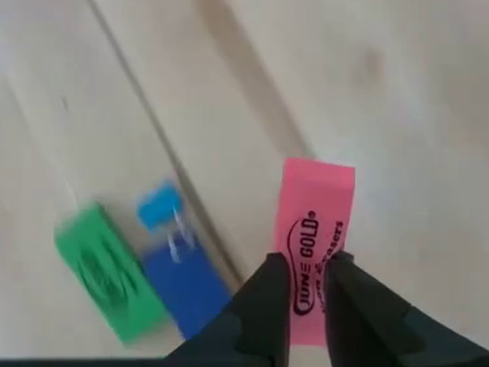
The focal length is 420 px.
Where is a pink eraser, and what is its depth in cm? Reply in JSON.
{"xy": [312, 238], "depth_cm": 10.2}
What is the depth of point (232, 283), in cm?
14.9
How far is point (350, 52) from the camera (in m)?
0.153
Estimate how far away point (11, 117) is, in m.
0.159
